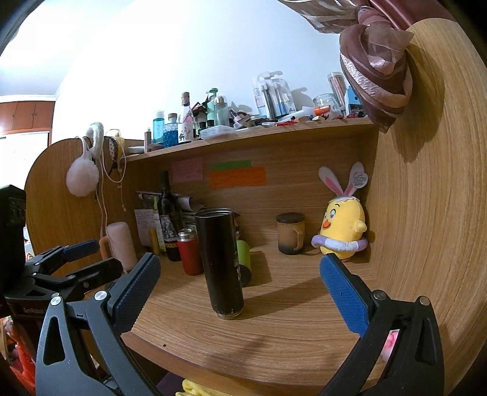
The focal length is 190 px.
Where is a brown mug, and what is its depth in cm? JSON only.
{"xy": [289, 223], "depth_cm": 53.4}
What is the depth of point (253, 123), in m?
0.401
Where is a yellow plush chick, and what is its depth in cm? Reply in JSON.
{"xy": [344, 220], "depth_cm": 42.7}
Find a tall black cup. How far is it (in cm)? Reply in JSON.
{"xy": [215, 224], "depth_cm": 27.7}
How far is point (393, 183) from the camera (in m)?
0.269
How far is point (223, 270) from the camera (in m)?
0.287
